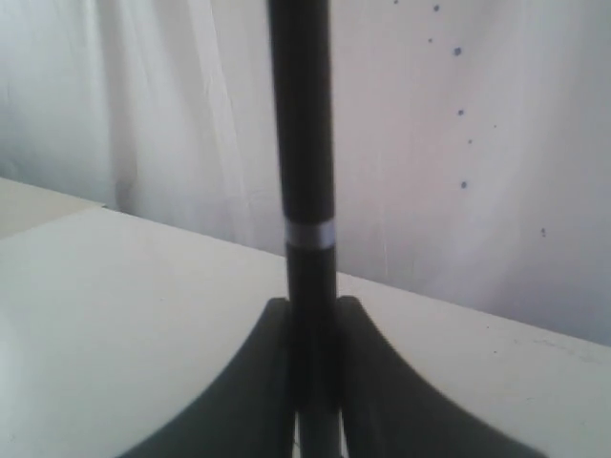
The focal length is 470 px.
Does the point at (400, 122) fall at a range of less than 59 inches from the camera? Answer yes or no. yes
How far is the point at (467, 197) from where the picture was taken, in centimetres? That's 69.7 centimetres.
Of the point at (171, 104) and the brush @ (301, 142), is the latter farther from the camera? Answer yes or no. no
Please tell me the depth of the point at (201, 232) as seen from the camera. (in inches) Somewhere near 46.7 inches.
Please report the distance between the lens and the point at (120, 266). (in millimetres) It's about 874 millimetres away.
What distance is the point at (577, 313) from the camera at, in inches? Looks like 25.4 inches.
